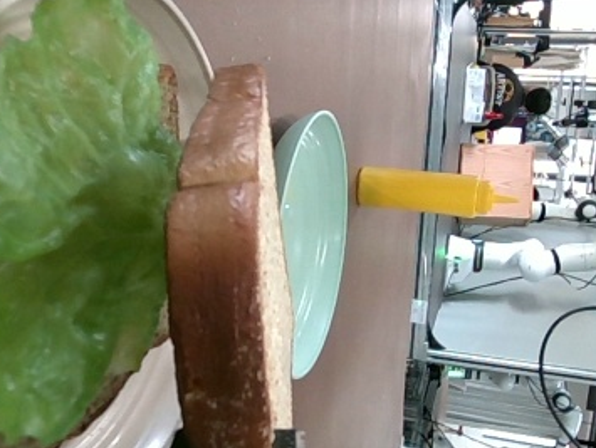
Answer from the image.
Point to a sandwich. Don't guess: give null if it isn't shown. [118, 297]
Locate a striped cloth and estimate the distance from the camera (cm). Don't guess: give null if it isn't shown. null
